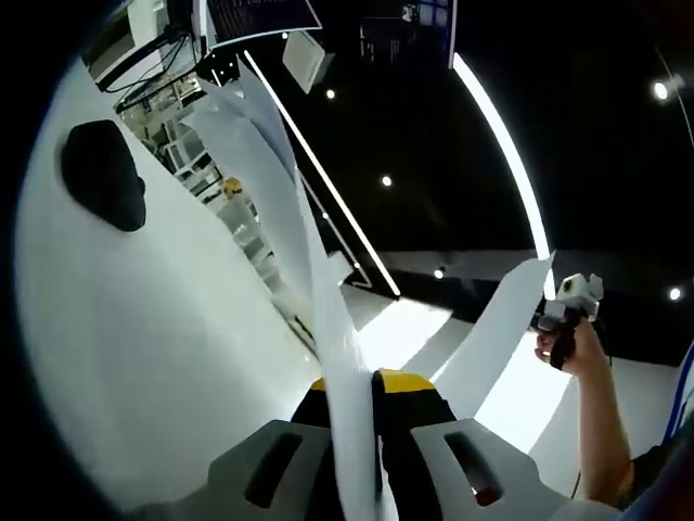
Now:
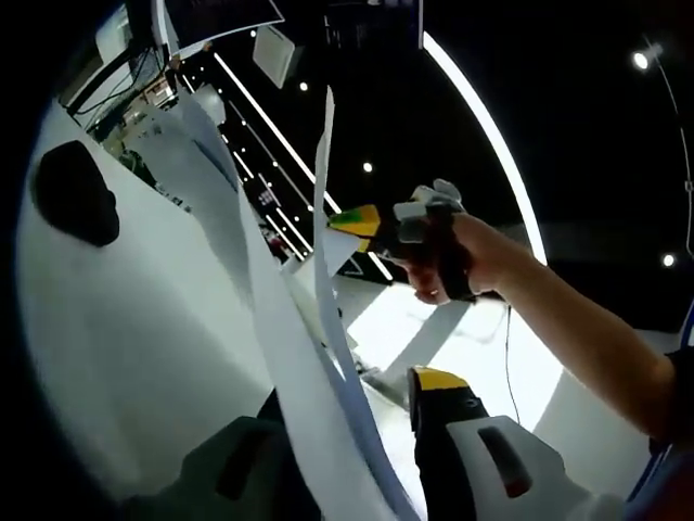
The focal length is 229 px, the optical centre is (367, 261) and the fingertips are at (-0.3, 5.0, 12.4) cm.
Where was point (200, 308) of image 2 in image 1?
[216, 311]
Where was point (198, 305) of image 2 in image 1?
[214, 307]
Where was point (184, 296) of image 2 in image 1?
[202, 297]
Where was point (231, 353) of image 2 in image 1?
[242, 358]
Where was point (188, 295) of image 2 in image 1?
[205, 296]
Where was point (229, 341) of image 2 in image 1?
[239, 345]
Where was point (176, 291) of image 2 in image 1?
[194, 291]
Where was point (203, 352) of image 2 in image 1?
[214, 355]
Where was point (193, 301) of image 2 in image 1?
[209, 302]
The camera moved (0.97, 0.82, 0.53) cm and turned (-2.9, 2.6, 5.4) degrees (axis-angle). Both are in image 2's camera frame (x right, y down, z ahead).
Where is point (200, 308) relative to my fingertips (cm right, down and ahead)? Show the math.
Same point in image 1: (216, 311)
Lens distortion: too large to triangulate
Depth by eye ≈ 20.5 cm
Right of the camera ≈ -19.1 cm
Down from the camera ≈ 5.4 cm
From the fingertips = (right, down, depth) - fingertips = (-19.1, 5.4, 20.5) - (-0.3, 5.0, 12.4) = (-18.8, 0.4, 8.1) cm
Between the fingers? no
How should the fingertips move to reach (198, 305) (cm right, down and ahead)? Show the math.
Same point in image 1: (214, 307)
Lens distortion: too large to triangulate
Depth by eye ≈ 20.8 cm
Right of the camera ≈ -19.5 cm
Down from the camera ≈ 5.1 cm
From the fingertips = (right, down, depth) - fingertips = (-19.5, 5.1, 20.8) - (-0.3, 5.0, 12.4) = (-19.2, 0.1, 8.4) cm
Between the fingers? no
